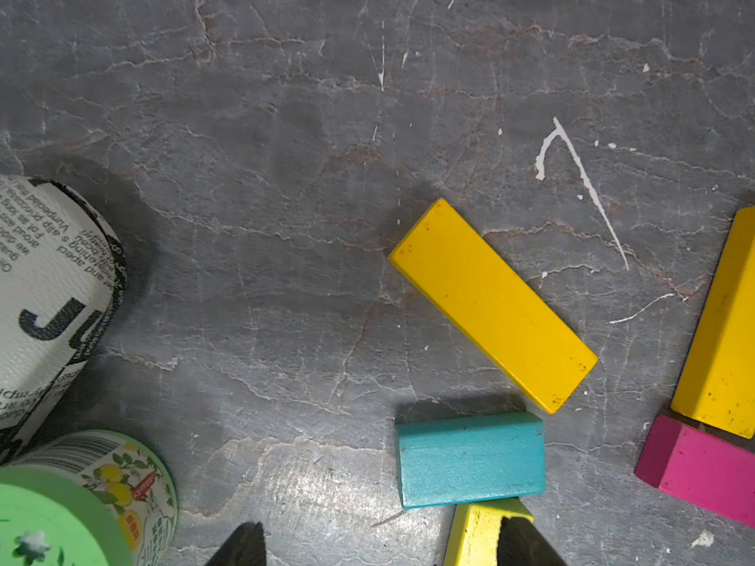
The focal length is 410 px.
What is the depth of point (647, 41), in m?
0.18
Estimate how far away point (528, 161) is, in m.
0.18
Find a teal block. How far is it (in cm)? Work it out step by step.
Location: (467, 459)
Opposite edges: (399, 466), (544, 452)
Apparent size = √((544 − 399)² + (466 − 452)²) = 146 px
Real size ≈ 6.0 cm
Distance = focal length × real size / apparent size = 410 × 6.0 / 146 = 16.8 cm
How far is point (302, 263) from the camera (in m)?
0.17
